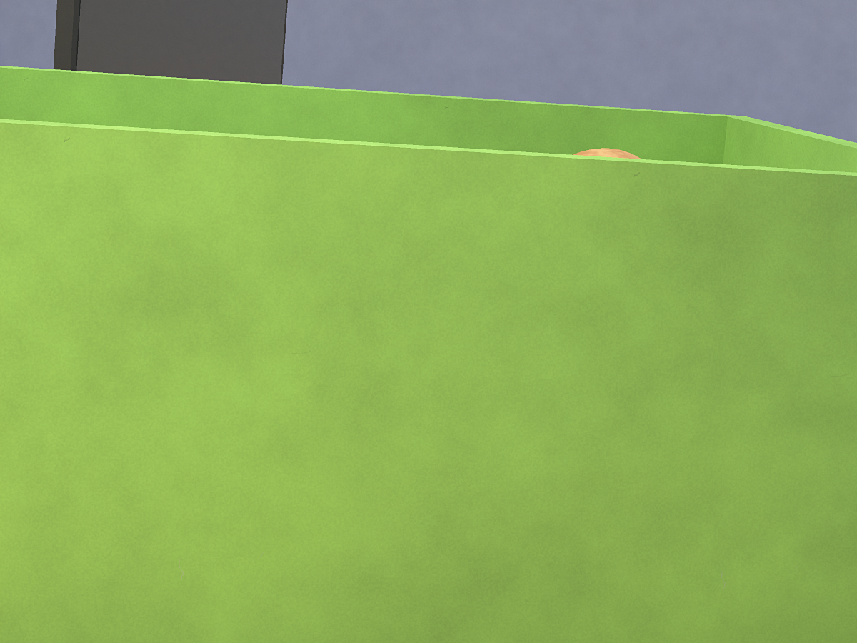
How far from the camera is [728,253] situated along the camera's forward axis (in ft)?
2.57

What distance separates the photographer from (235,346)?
0.75 m

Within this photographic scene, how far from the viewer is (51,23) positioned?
4.97 meters

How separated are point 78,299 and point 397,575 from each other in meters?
0.14

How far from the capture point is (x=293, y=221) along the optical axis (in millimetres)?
752

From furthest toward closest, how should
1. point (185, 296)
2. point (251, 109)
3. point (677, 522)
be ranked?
1. point (251, 109)
2. point (677, 522)
3. point (185, 296)

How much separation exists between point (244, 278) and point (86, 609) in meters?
0.12

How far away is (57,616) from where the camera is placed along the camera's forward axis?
0.76 metres

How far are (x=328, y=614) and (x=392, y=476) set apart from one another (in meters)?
0.05

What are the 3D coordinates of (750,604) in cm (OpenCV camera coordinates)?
(11.1, 9.8, 80.8)

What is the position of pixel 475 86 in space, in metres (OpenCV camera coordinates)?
(0.094, -0.471, 4.685)

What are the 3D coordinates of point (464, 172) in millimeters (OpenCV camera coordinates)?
(12, -48, 761)

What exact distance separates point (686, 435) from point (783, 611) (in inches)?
2.91

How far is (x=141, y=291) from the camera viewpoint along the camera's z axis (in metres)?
0.74

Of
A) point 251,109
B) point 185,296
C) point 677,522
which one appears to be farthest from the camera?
point 251,109

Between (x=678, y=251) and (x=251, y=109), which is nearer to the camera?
(x=678, y=251)

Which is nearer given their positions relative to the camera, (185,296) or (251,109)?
(185,296)

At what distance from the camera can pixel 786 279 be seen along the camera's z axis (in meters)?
0.79

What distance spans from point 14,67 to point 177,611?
0.34 metres

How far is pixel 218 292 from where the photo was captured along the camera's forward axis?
2.462ft

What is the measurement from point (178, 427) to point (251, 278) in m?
0.05

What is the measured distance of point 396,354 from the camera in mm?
766

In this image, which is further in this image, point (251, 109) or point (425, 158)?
point (251, 109)
